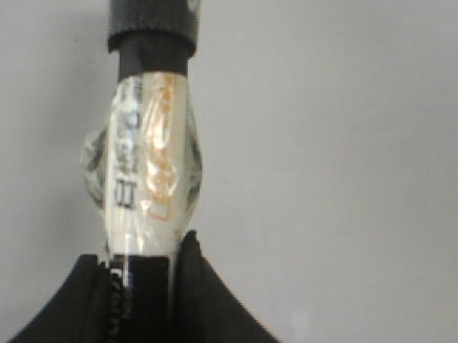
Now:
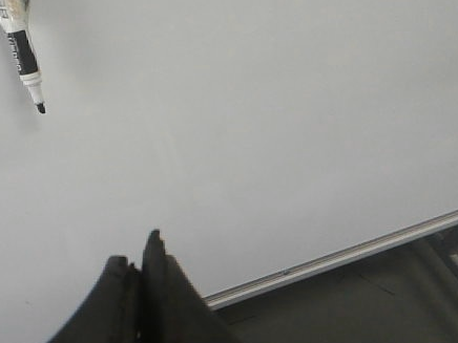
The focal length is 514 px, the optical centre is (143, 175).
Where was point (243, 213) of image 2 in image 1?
out of view
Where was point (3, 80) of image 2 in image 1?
hidden
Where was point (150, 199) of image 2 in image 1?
out of view
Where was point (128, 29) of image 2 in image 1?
[358, 244]
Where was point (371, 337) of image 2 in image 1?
out of view
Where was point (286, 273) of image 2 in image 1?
out of view
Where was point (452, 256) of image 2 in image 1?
out of view
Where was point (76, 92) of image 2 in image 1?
hidden
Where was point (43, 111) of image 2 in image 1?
out of view
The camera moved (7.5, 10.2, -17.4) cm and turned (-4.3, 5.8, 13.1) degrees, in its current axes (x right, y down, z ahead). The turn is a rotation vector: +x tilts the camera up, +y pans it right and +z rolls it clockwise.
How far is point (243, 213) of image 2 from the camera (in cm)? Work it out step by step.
In image 1: out of view, so can't triangulate
Depth by eye ≈ 46.8 cm
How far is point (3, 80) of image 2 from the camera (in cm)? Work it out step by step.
In image 1: hidden, so can't triangulate
Depth by eye ≈ 36.8 cm
